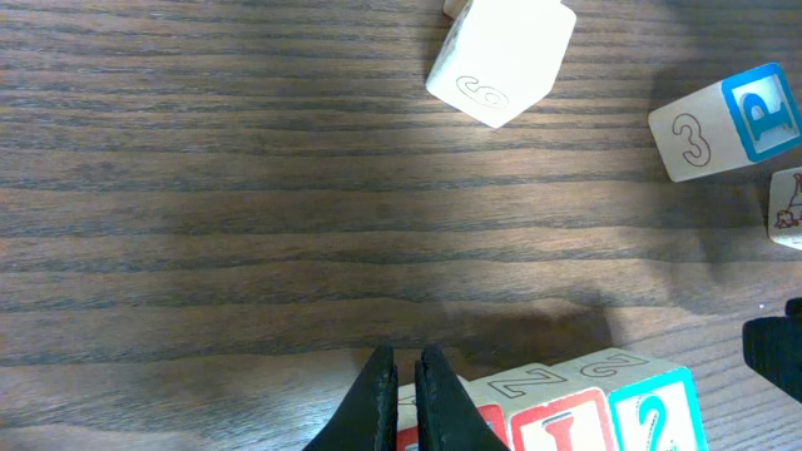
**Question:** fingertips—the block at column 728, row 127 distance? In millimetres, please.
**Answer:** 133

**Question:** The cube at column 647, row 383 left of the gripper? Answer yes or no.
**Answer:** no

**Question:** Still short of the cube at column 647, row 383 after the jaws advance 30mm straight ahead? Answer yes or no.
**Answer:** no

